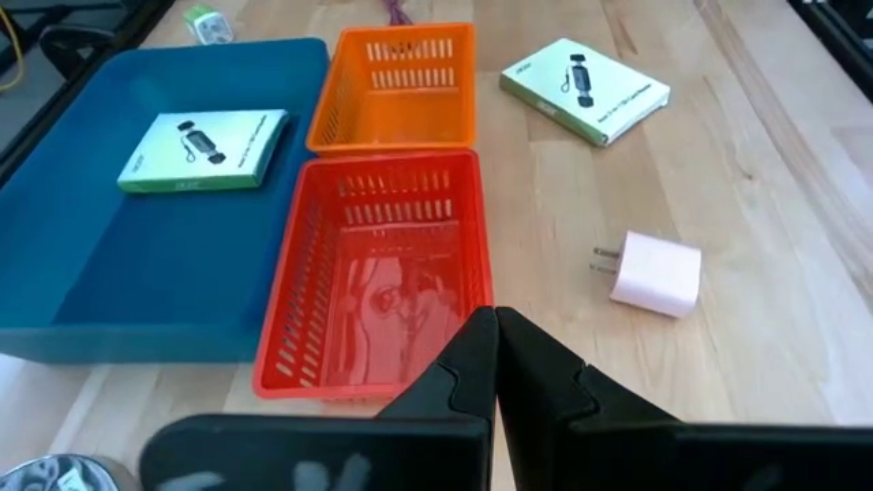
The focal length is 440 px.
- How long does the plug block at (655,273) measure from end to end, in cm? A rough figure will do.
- approx. 6 centimeters
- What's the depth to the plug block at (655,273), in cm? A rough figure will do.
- approx. 25 centimeters
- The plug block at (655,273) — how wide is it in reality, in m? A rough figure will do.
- approx. 0.04 meters
